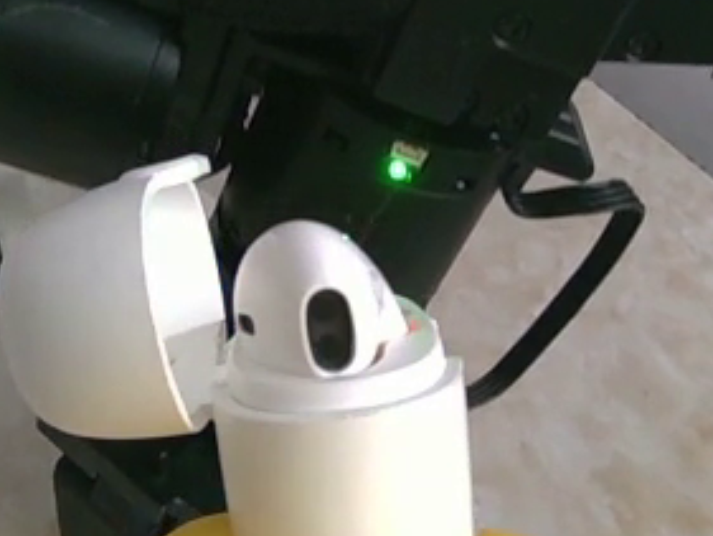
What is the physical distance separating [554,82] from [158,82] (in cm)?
7.4

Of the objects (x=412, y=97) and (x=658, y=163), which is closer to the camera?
(x=412, y=97)

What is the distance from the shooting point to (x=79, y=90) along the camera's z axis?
0.187m

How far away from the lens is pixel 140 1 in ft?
0.609

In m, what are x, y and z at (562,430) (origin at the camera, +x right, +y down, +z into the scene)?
(0.096, 0.076, 0.469)

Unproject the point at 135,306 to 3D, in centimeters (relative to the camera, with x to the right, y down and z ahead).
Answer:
(-1.6, 0.3, 7.2)

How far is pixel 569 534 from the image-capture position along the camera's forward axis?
42.1 centimetres

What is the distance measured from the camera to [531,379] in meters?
0.488

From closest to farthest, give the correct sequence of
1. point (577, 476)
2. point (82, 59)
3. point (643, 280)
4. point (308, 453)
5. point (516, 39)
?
point (308, 453)
point (516, 39)
point (82, 59)
point (577, 476)
point (643, 280)

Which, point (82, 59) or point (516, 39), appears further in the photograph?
point (82, 59)

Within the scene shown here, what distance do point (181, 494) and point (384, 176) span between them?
9.5 cm

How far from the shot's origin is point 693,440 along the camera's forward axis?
1.662ft

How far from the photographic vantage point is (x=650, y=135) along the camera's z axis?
77.5 cm

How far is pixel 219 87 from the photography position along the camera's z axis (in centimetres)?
19.4

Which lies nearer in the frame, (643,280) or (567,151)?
(567,151)

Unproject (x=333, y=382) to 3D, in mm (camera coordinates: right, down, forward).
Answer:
(-2, 8, 74)

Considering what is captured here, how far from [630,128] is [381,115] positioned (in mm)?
617

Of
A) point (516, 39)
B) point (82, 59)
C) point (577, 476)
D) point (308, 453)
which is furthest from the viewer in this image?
point (577, 476)

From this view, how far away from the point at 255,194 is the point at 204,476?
0.247 feet

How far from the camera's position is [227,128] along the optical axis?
20.5 cm

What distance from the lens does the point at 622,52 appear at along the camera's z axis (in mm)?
174

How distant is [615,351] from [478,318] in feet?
0.272

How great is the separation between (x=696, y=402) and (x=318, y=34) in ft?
1.364
